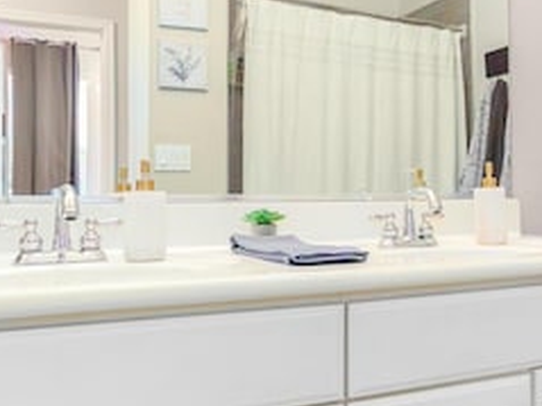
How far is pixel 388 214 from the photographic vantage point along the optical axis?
1.64 m

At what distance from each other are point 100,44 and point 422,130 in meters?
0.79

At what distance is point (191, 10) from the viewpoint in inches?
59.8

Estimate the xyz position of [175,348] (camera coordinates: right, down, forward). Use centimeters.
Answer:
(-12, 19, 91)

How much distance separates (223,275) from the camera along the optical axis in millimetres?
955

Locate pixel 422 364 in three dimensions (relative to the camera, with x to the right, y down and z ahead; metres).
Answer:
(0.24, 0.25, 1.06)

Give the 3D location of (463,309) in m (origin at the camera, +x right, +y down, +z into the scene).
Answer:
(0.32, 0.17, 1.09)

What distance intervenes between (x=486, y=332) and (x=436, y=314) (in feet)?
0.35

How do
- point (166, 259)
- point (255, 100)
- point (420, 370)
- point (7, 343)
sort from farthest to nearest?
point (255, 100) > point (166, 259) > point (420, 370) > point (7, 343)

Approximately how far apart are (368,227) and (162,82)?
57 centimetres

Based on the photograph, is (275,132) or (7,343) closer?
(7,343)

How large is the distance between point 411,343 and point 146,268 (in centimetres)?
45

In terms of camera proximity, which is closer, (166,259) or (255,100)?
(166,259)

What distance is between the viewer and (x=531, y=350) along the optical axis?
1.14m

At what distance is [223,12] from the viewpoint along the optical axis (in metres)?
1.54

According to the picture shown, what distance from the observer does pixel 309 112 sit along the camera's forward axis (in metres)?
1.63

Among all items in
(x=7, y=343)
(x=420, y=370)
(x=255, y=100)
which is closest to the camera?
(x=7, y=343)

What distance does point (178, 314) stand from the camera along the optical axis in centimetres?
91

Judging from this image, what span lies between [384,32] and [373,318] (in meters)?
0.93

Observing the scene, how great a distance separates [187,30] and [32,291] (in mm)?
837

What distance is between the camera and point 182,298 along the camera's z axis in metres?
0.89

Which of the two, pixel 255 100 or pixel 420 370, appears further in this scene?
pixel 255 100

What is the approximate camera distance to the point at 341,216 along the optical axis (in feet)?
5.31
